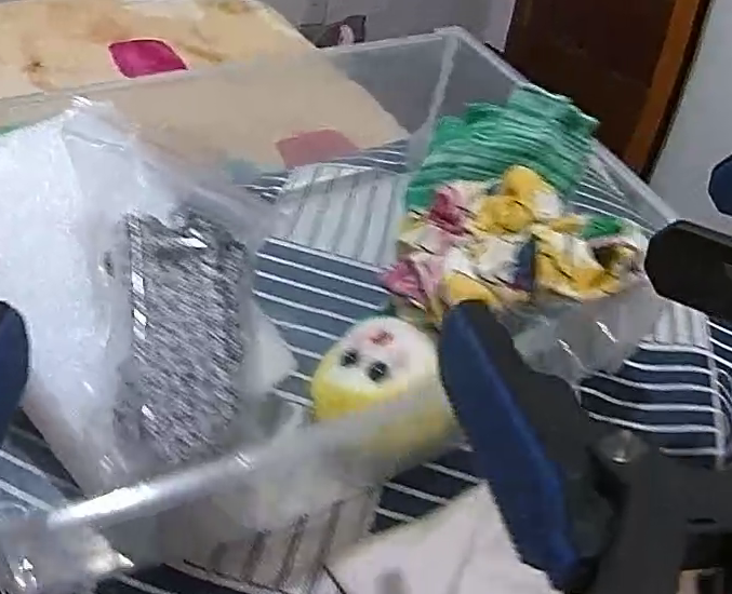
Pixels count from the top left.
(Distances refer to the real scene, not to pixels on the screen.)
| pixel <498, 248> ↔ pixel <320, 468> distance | 9 centimeters |
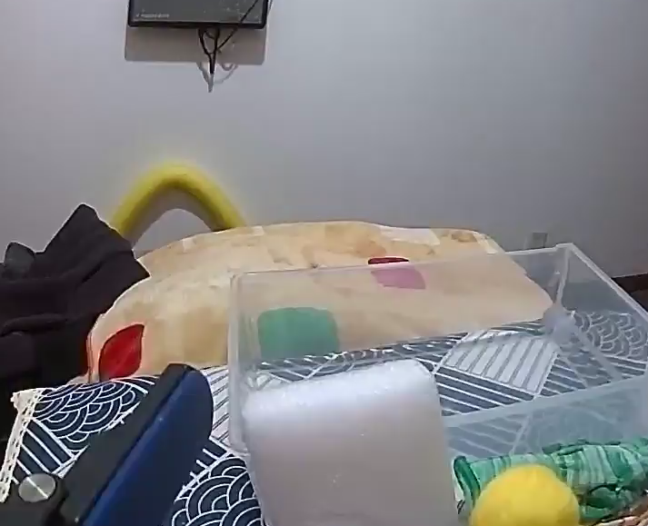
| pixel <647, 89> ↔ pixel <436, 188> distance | 97 centimeters |
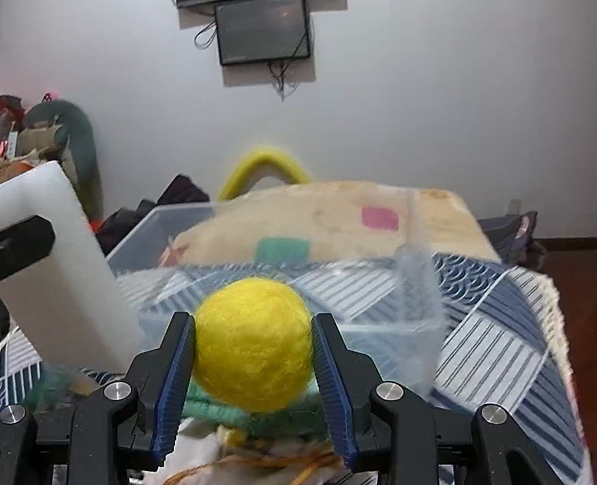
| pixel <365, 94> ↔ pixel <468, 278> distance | 135 centimeters |
